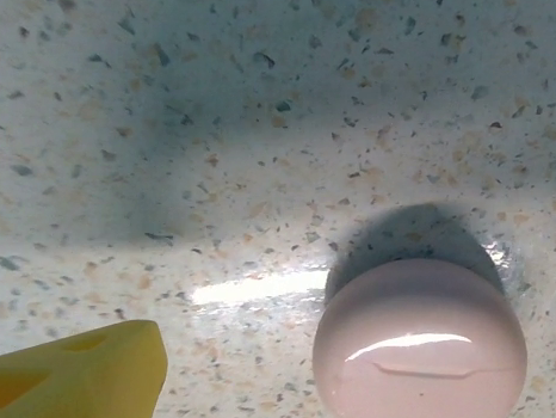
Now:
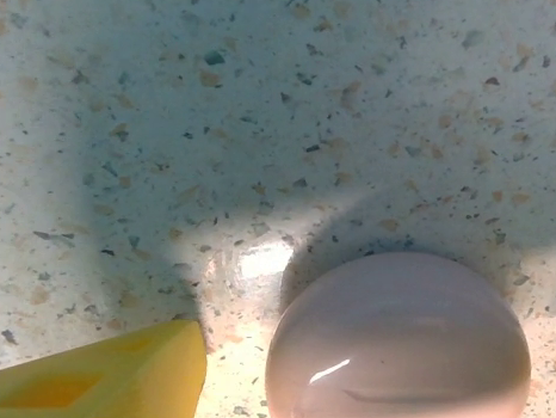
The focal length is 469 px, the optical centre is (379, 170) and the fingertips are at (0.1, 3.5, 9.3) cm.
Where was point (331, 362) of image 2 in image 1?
[363, 342]
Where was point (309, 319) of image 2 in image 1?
[347, 308]
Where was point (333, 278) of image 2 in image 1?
[369, 277]
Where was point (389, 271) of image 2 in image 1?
[412, 273]
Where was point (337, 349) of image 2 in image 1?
[368, 332]
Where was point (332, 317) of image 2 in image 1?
[365, 307]
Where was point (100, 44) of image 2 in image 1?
[203, 96]
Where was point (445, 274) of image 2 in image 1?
[457, 277]
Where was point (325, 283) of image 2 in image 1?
[362, 281]
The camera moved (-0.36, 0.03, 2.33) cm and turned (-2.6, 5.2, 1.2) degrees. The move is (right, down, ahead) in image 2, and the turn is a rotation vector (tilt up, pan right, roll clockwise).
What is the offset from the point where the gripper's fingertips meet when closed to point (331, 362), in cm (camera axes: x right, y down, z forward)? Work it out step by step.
Match in image 1: (363, 342)
Lens distortion: small
Corrected for the turn = (363, 342) rotated by (2.6, -5.2, -1.2) degrees = (324, 320)
Disparity in y = 320 − 362 = -42 px
Pixels from centre = 320 − 170 = 150 px
Depth = (focal length × move down − pixels from centre × move ahead) ÷ disparity = (469 × 0.03 − 150 × 2.33) ÷ (-42) = (14.07 − 349.5) ÷ (-42) = -335.43 ÷ (-42) = 8.0 cm
Right of the camera = (x − centre x) × depth ÷ focal length = (331 − 379) × 8.0 ÷ 469 = -0.8 cm
Down from the camera = (y − centre y) × depth ÷ focal length = (362 − 170) × 8.0 ÷ 469 = 3.3 cm
Offset = (right, down, depth) − fingertips = (-0.8, 3.3, 8.0) − (0.1, 3.5, 9.3) = (-0.9, -0.2, -1.3) cm
Between the fingers? yes
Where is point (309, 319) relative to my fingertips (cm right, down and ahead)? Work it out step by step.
Match in image 1: (347, 308)
Lens distortion: small
Corrected for the turn = (347, 308) rotated by (2.6, -5.2, -1.2) degrees = (307, 287)
Disparity in y = 287 − 319 = -32 px
Pixels from centre = 287 − 170 = 117 px
Depth = (focal length × move down − pixels from centre × move ahead) ÷ disparity = (469 × 0.03 − 117 × 2.33) ÷ (-32) = (14.07 − 272.61) ÷ (-32) = -258.54 ÷ (-32) = 8.1 cm
Right of the camera = (x − centre x) × depth ÷ focal length = (309 − 379) × 8.1 ÷ 469 = -1.2 cm
Down from the camera = (y − centre y) × depth ÷ focal length = (319 − 170) × 8.1 ÷ 469 = 2.6 cm
Offset = (right, down, depth) − fingertips = (-1.2, 2.6, 8.1) − (0.1, 3.5, 9.3) = (-1.3, -0.9, -1.2) cm
Between the fingers? maybe
